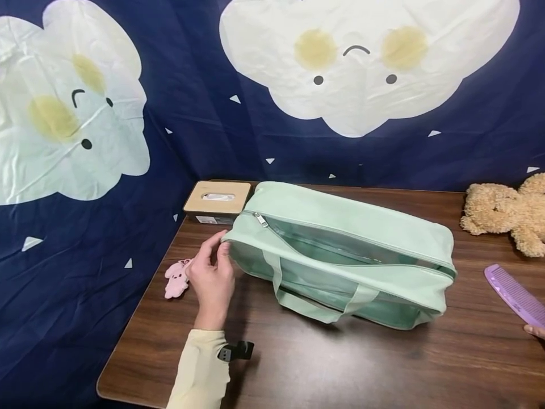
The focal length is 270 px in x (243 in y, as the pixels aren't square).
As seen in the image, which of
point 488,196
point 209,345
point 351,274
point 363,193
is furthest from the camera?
point 363,193

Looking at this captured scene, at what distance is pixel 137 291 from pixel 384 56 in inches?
28.83

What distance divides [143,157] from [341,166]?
0.470m

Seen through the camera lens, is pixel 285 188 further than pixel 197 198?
No

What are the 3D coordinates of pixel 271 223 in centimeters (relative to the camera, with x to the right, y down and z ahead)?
(-0.2, 5.3, 67.2)

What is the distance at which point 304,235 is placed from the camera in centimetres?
64.7

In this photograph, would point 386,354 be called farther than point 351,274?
Yes

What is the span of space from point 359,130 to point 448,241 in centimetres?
32.6

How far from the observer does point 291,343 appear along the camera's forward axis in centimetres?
52.4

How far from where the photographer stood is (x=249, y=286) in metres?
0.613

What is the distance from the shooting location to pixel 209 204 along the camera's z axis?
0.730 m

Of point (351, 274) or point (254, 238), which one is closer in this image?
point (351, 274)

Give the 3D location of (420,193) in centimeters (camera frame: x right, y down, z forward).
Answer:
(41.9, -3.3, 71.4)

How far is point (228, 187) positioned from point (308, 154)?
0.243 meters

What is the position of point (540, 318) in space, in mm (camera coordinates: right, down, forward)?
(516, 244, 461)

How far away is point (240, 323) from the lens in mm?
568

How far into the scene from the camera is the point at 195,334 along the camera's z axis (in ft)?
1.307

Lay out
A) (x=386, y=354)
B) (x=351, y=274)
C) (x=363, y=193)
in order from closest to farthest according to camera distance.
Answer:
(x=351, y=274) → (x=386, y=354) → (x=363, y=193)

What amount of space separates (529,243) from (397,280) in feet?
1.412

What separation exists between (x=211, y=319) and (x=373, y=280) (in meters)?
0.243

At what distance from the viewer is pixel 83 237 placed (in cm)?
47.9

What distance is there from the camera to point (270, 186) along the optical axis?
461 millimetres

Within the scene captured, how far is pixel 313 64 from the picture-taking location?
48.3 centimetres
